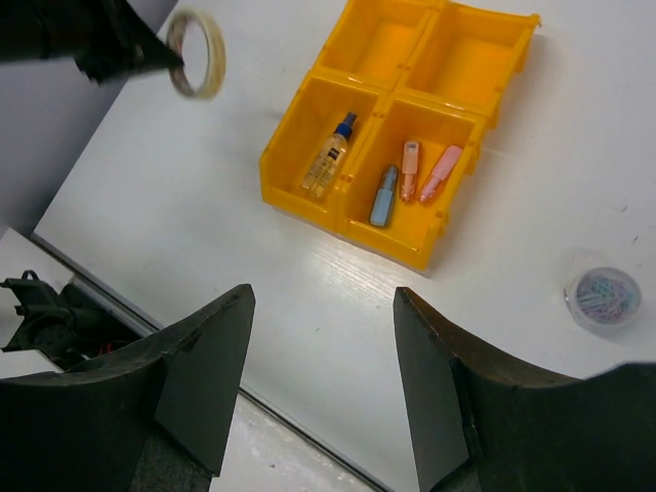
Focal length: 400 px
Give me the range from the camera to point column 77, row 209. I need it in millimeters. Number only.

689

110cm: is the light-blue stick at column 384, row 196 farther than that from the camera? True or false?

False.

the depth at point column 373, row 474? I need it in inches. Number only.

17.7

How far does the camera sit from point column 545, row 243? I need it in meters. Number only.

0.463

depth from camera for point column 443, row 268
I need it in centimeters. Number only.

48.9

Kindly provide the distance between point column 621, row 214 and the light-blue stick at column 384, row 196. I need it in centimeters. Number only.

27.0

